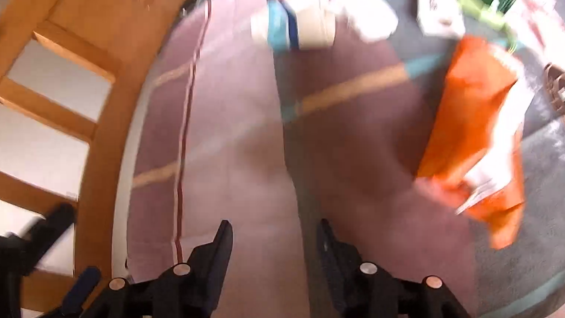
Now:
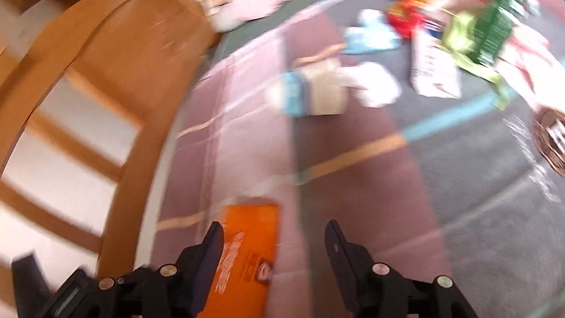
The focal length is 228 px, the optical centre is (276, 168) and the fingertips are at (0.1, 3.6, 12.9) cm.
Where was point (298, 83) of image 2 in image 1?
[285, 15]
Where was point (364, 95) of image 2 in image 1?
[359, 27]
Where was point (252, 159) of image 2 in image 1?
[234, 98]
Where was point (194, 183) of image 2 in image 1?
[172, 129]
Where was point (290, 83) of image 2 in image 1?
[275, 15]
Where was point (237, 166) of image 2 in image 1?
[218, 106]
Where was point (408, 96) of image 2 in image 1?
[409, 30]
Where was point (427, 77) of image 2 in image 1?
[432, 11]
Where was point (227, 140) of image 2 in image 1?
[206, 79]
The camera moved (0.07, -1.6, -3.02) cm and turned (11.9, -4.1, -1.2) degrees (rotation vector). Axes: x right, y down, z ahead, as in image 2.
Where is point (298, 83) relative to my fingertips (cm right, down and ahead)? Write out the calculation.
Same point in image 1: (285, 15)
Lens distortion: too large to triangulate
Depth ~ 25.7 cm
Right of the camera ~ 2.6 cm
Down from the camera ~ -10.0 cm
Offset = (right, down, depth) - fingertips = (2.6, -10.0, 25.7) - (0.1, 3.6, 12.9) = (2.5, -13.6, 12.8) cm
Between the fingers? no
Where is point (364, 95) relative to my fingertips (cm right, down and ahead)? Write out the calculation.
Same point in image 1: (359, 27)
Lens distortion: too large to triangulate
Depth ~ 21.6 cm
Right of the camera ~ 9.1 cm
Down from the camera ~ -7.5 cm
Offset = (right, down, depth) - fingertips = (9.1, -7.5, 21.6) - (0.1, 3.6, 12.9) = (9.0, -11.1, 8.7) cm
Between the fingers? no
